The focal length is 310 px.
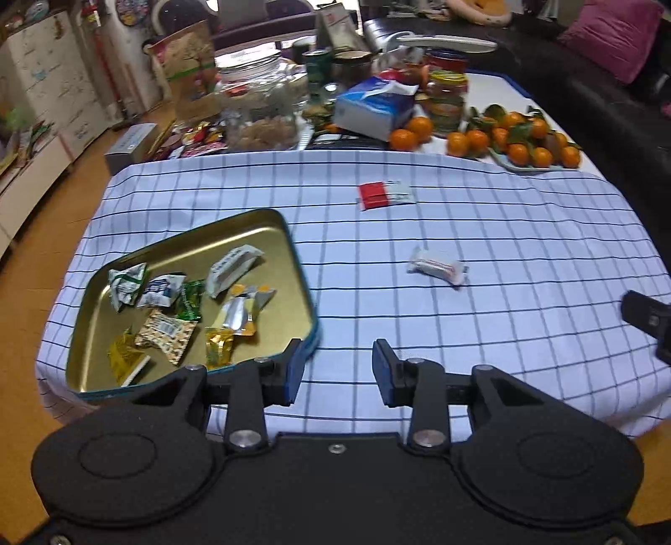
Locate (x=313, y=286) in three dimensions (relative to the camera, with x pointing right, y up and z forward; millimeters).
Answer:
(-28, -15, 339)

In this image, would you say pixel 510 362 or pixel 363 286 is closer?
pixel 510 362

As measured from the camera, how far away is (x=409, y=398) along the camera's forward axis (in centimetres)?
9.6

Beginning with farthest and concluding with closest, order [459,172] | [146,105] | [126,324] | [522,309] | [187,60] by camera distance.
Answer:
[146,105], [187,60], [459,172], [126,324], [522,309]

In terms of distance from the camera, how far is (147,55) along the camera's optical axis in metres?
1.653

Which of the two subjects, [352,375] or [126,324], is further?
[126,324]

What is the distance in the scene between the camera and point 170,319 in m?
0.305

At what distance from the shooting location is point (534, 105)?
0.634 meters

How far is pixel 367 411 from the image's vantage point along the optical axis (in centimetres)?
25.0

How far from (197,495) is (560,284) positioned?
39.3 centimetres

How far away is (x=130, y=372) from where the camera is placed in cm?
26.2

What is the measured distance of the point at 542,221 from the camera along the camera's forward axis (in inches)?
14.51

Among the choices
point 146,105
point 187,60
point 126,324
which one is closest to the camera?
point 126,324

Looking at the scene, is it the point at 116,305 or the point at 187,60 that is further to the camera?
the point at 187,60

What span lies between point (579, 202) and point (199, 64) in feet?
2.600

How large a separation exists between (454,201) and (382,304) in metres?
0.195

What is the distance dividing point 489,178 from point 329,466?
481 mm

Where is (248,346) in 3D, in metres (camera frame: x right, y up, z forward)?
(-0.090, -0.073, 0.298)

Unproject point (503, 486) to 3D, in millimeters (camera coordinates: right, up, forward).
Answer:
(30, -39, 41)

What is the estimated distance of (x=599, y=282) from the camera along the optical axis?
298 millimetres

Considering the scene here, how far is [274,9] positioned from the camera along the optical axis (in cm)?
179.1

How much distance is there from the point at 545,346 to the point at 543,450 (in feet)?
0.905

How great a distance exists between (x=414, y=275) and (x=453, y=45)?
1.454 feet
